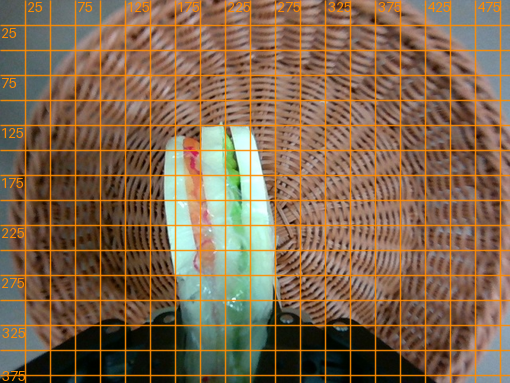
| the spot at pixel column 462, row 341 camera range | 7.3 inches |
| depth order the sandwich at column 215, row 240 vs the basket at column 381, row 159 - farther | The basket |
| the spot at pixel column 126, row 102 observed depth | 7.6 inches |
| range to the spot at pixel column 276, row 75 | 8.1 inches |
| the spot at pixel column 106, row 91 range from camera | 7.1 inches |
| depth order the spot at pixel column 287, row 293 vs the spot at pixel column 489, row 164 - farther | The spot at pixel column 287, row 293 |
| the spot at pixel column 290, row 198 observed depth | 8.4 inches |
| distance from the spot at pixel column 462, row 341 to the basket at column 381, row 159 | 4.8 inches |
